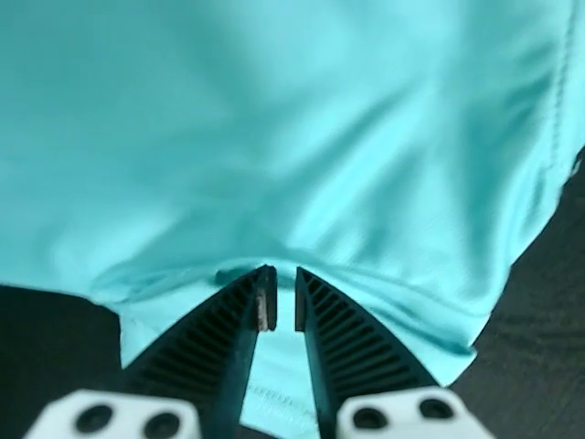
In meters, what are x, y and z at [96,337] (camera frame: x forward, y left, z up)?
(0.173, 0.079, -0.052)

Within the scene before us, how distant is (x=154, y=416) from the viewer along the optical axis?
0.074 metres

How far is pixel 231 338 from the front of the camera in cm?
9.9

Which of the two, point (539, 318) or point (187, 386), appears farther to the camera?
point (539, 318)

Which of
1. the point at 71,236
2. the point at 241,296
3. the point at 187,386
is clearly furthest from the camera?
the point at 71,236

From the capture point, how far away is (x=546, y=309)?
0.574 ft

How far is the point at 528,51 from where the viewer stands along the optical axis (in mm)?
144

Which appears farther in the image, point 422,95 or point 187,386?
point 422,95

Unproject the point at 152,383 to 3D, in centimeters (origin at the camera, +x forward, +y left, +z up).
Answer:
(8.3, 2.7, -3.4)

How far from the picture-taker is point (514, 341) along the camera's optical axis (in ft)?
0.585

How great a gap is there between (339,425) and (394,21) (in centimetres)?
13.1

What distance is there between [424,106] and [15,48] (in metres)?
0.145

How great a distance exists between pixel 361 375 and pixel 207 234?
87mm

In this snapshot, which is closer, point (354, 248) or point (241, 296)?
point (241, 296)

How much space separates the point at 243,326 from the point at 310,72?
90mm

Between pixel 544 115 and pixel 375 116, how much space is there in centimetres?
5.8

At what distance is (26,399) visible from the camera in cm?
17.8

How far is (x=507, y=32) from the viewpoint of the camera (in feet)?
0.477

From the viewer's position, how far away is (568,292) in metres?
0.173

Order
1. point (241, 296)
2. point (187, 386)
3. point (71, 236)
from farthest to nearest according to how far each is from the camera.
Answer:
point (71, 236), point (241, 296), point (187, 386)

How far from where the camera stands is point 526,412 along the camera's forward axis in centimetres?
18.7

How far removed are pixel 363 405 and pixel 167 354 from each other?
0.141 ft

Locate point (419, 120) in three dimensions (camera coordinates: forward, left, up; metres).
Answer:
(0.151, -0.048, 0.034)
